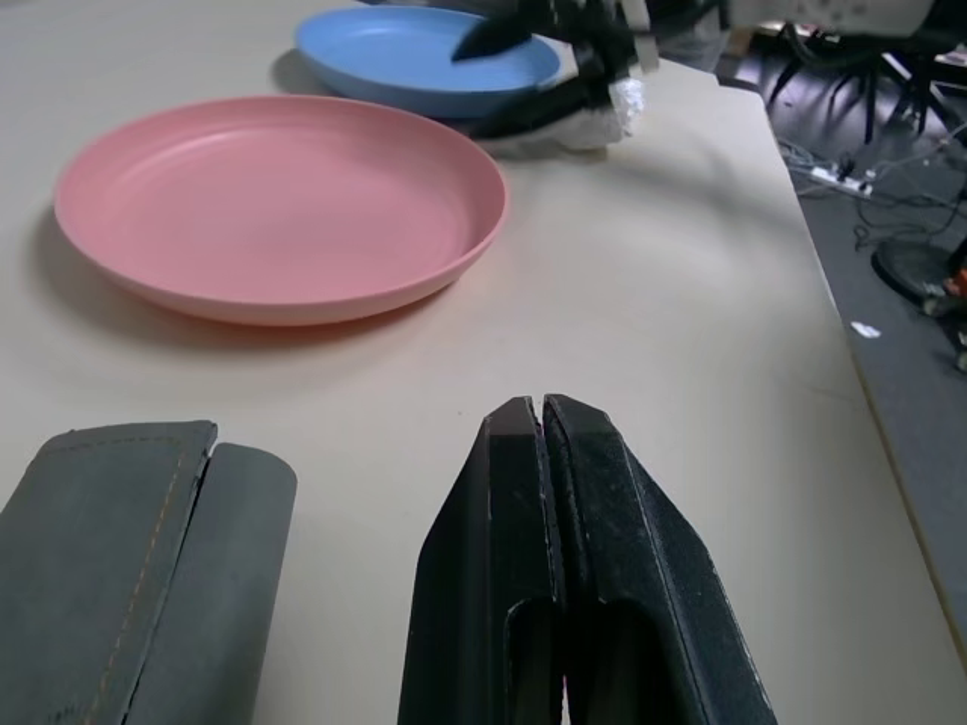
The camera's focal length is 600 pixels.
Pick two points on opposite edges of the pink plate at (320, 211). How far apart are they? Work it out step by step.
Actual size ≈ 18.6 cm
Opposite edges: (56, 211), (503, 211)
Size in the image = 503 - 56 = 447 px
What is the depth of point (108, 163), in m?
0.275
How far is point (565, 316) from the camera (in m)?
0.271
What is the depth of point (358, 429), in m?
0.208
